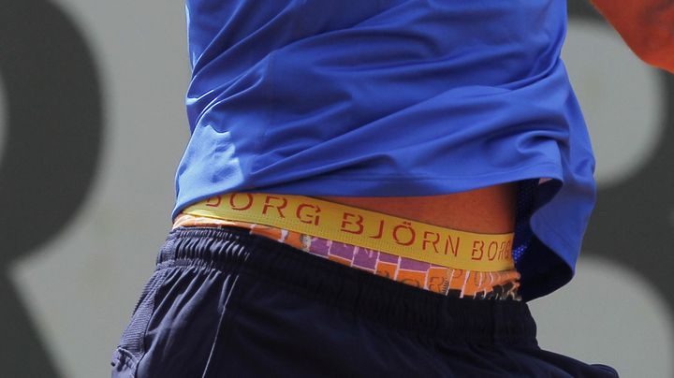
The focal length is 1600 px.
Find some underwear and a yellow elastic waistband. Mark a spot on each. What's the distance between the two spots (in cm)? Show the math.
Underwear: at (378, 260), depth ≈ 149.5 cm
Yellow elastic waistband: at (365, 229), depth ≈ 149.5 cm
Gap across the image ≈ 3.1 cm
Depth gap = 149.5 − 149.5 = 0.0 cm
Total distance = √(gap across the image² + depth gap²) = √(3.1² + 0.0²) = 3.1 cm
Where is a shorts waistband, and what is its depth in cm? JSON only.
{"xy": [351, 286], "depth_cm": 147.8}
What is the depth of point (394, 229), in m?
1.503
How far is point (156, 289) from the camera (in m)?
1.555
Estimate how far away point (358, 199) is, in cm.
149.7
